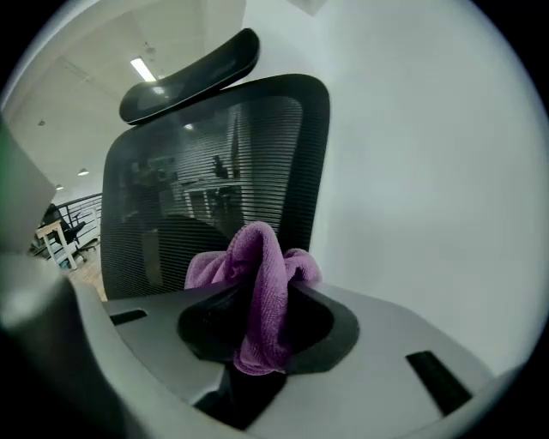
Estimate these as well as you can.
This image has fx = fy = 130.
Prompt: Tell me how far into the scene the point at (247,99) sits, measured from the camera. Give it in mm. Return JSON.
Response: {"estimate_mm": 175}

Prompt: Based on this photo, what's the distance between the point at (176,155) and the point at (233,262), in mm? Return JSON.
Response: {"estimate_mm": 207}

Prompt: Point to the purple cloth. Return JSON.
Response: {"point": [271, 296]}

